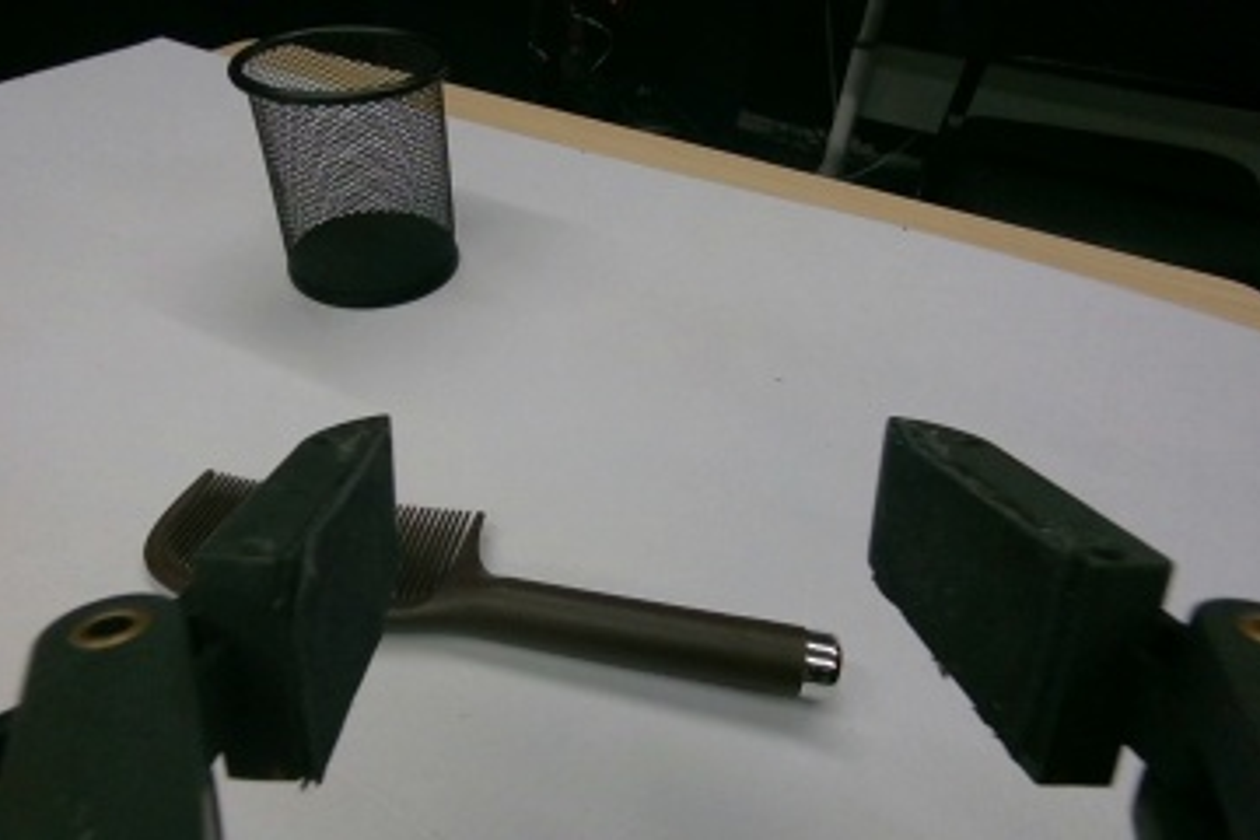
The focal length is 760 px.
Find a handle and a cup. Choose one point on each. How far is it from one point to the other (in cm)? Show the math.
Handle: at (754, 656), depth ≈ 20.2 cm
Cup: at (344, 166), depth ≈ 30.2 cm
Difference in the image plane ≈ 21.4 cm
Depth difference = 30.2 - 20.2 = 10.0 cm
Straight-line distance = √(difference in the image plane² + depth difference²) = √(21.4² + 10.0²) = 23.6 cm
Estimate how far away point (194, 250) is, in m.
0.382
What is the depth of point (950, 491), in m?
0.084
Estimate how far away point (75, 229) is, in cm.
39.4
